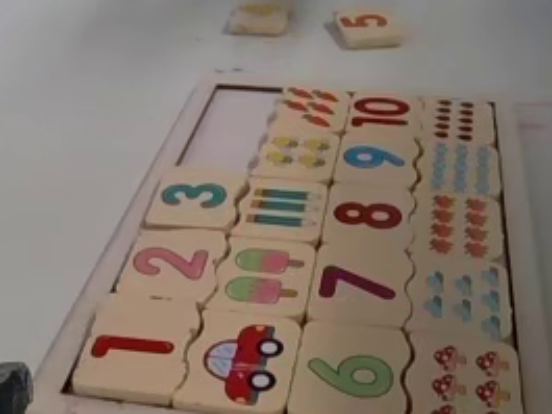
Query: Tell me the distance from the viewpoint to the spot at (419,157). Answer in mm.
Result: 298
Query: Tell me how far into the scene the spot at (467,40) sits, measured from the camera. Answer in mm.
Result: 400
Query: How far is the spot at (303,94) away from the spot at (311,125) (mm)?
Result: 26
Query: What is the distance between the camera and the spot at (330,190) (mm)?
Result: 279
Query: How far off is the spot at (217,165) from whoever took this picture (mm)?
Result: 294
Query: Quick one: depth of the spot at (303,94) (mm)?
Result: 335
